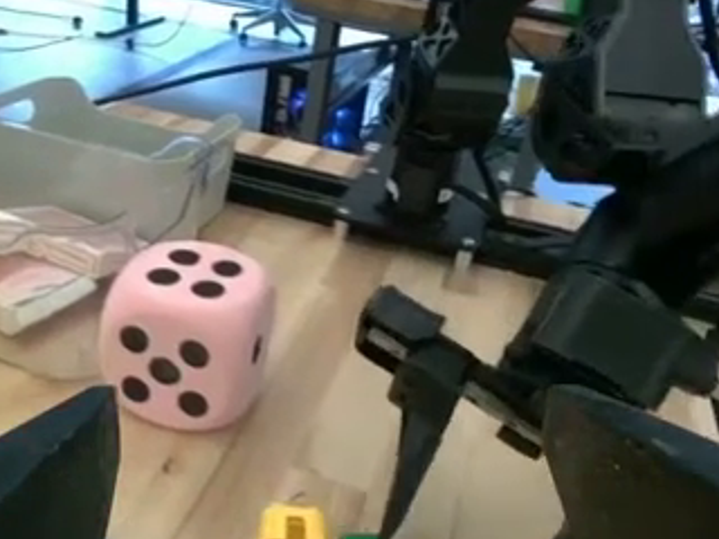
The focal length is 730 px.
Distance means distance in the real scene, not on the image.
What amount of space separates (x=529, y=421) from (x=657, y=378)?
0.225ft

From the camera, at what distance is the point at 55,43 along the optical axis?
3.969 m

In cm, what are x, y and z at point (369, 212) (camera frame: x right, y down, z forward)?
(0.7, -4.9, 63.7)

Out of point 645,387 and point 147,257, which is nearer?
point 645,387

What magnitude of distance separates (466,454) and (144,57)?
399.6 centimetres

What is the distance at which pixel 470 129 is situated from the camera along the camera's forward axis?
58.8 centimetres

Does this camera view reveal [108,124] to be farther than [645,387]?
Yes

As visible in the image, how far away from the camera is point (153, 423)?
0.394 metres

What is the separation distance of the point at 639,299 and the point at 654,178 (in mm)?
78

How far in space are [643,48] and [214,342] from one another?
9.89 inches

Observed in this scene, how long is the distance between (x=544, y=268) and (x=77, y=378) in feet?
1.263

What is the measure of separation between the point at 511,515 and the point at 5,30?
4.441 meters

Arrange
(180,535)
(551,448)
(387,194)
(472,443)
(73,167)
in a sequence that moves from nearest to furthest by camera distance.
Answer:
(551,448) < (180,535) < (472,443) < (73,167) < (387,194)

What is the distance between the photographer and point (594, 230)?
35.9 cm

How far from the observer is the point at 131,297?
36.2 centimetres

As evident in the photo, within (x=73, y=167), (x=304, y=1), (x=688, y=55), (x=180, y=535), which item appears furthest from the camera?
(x=304, y=1)

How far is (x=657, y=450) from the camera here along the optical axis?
0.085m

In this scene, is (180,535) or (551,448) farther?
(180,535)

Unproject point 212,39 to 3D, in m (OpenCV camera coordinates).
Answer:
(-0.913, -1.414, 4.443)

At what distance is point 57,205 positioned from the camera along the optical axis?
550 mm

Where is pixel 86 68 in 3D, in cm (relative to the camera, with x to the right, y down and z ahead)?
(-140.7, -103.5, 363.8)

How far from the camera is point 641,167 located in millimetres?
344

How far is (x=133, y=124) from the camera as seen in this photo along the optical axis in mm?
655
